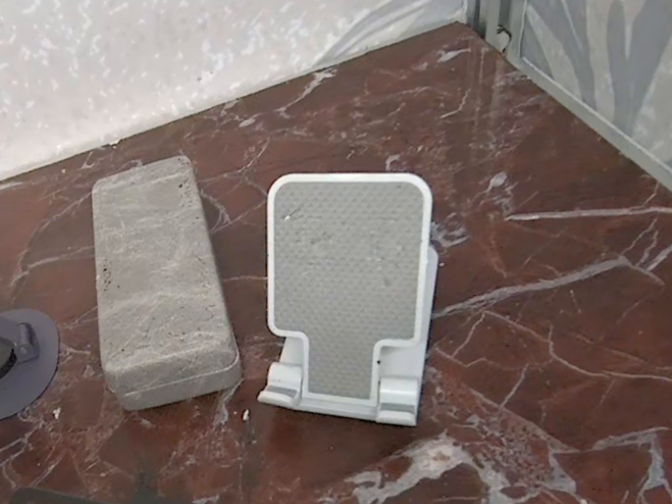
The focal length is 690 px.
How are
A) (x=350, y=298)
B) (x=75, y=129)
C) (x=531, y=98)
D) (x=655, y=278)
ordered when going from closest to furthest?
(x=350, y=298), (x=655, y=278), (x=531, y=98), (x=75, y=129)

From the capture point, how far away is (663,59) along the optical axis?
1.671 feet

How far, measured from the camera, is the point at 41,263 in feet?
1.40

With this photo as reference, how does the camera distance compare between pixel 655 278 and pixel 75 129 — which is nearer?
pixel 655 278

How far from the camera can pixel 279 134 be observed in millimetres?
508

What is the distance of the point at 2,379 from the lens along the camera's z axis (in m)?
0.35

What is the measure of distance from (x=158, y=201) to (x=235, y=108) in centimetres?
15.3

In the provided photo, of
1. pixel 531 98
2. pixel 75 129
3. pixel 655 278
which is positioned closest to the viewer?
pixel 655 278

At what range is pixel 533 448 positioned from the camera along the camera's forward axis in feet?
1.04

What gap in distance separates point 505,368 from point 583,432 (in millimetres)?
42

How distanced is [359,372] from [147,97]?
13.43 inches

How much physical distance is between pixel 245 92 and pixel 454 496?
0.39 metres

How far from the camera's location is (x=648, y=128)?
1.750ft

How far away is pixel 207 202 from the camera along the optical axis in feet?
1.51

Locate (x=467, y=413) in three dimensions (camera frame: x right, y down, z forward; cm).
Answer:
(5.5, 6.9, 33.1)

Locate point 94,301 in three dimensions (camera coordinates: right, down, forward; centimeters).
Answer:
(-14.7, 2.7, 39.7)

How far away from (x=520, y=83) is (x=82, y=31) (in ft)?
1.02

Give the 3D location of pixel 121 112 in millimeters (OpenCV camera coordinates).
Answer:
(-178, -108, 561)

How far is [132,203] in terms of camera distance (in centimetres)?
40.5

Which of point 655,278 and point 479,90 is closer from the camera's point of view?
point 655,278

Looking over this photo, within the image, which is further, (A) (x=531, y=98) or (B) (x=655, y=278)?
(A) (x=531, y=98)

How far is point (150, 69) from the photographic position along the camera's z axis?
0.55 m

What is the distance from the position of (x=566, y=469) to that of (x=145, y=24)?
41.1cm
